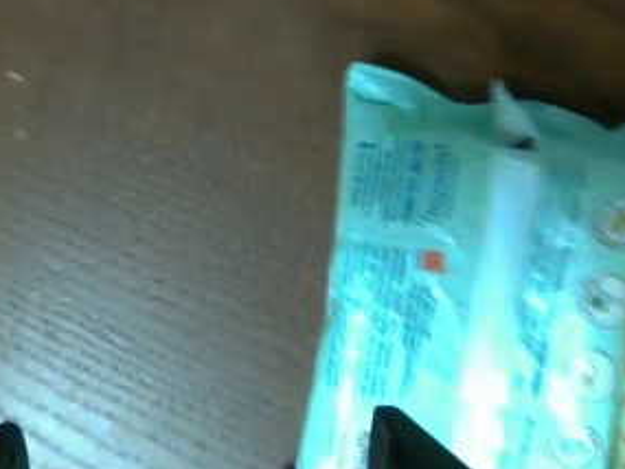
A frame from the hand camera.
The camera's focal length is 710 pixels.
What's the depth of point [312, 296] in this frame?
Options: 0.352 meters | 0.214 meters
0.214 meters
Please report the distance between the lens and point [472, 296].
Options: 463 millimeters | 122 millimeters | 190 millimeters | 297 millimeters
190 millimeters
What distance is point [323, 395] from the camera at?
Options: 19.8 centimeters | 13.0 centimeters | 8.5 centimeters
19.8 centimeters
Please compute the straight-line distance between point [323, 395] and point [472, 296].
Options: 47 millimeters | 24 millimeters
47 millimeters
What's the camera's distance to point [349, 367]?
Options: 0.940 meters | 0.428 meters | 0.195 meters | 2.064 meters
0.195 meters
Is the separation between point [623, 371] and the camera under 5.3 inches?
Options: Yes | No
No
